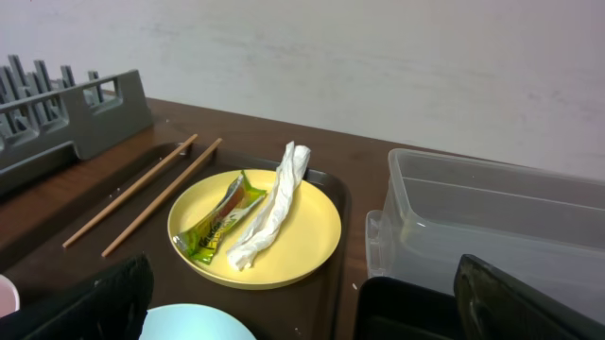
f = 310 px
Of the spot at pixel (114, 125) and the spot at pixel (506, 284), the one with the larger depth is the spot at pixel (114, 125).
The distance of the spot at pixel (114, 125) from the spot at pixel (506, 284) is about 52.6cm.
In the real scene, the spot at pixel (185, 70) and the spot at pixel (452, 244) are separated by 57.8cm, point to point.
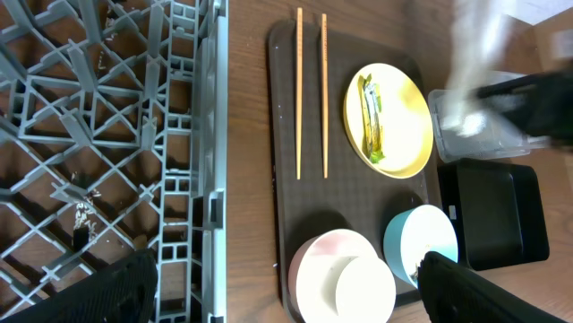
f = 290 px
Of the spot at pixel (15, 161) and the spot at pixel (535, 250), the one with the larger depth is the spot at pixel (535, 250).
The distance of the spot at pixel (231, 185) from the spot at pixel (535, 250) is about 63.7cm.
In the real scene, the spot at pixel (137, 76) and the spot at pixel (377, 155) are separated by 33.1cm, point to point.
